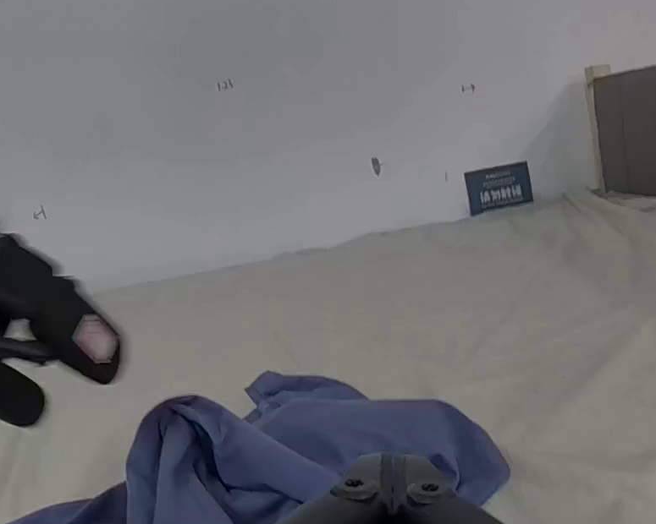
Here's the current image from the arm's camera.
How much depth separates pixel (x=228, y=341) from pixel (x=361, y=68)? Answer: 451 mm.
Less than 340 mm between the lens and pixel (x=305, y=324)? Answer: No.
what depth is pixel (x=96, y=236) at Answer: 1268 mm.
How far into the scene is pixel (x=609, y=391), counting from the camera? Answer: 361 mm.
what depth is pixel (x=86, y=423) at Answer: 522 mm.
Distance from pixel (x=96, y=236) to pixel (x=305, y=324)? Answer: 861 mm.
